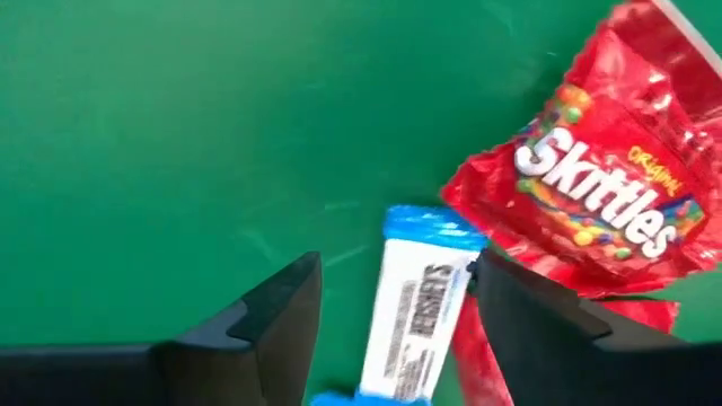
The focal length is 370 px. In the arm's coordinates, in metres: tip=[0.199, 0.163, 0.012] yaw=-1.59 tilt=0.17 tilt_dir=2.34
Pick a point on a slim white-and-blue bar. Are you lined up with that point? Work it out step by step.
Slim white-and-blue bar: at (416, 305)
Spot straight below the gripper: (403, 252)
Gap right in the image ≈ 0.005 m
Gap up in the image ≈ -0.021 m
Image right, in the arm's axes = (cos(yaw), sin(yaw)) = (cos(-1.59), sin(-1.59)) = (-0.019, -1.000)
Image up, in the arm's axes = (-sin(yaw), cos(yaw)) = (1.000, -0.019)
Move = gap right × image right + gap up × image up = 0.005 × (-0.019, -1.000) + (-0.021) × (1.000, -0.019) = (-0.021, -0.005) m
Target = tip + move = (0.199, 0.163) + (-0.021, -0.005) = (0.178, 0.158) m
Length of the move = √((-0.021)² + (-0.005)²) = 0.022 m
Lined up (within 0.02 m)? 0.022 ≥ 0.02, so no
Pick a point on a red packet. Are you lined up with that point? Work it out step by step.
Red packet: at (597, 203)
Spot straight below the gripper: (403, 252)
Gap right in the image ≈ 0.051 m
Gap up in the image ≈ 0.022 m
Image right, in the arm's axes = (cos(yaw), sin(yaw)) = (cos(-1.59), sin(-1.59)) = (-0.019, -1.000)
Image up, in the arm's axes = (-sin(yaw), cos(yaw)) = (1.000, -0.019)
Move = gap right × image right + gap up × image up = 0.051 × (-0.019, -1.000) + 0.022 × (1.000, -0.019) = (0.021, -0.051) m
Target = tip + move = (0.199, 0.163) + (0.021, -0.051) = (0.220, 0.112) m
Length of the move = √(0.021² + (-0.051)²) = 0.055 m
Lined up (within 0.02 m)? 0.055 ≥ 0.02, so no
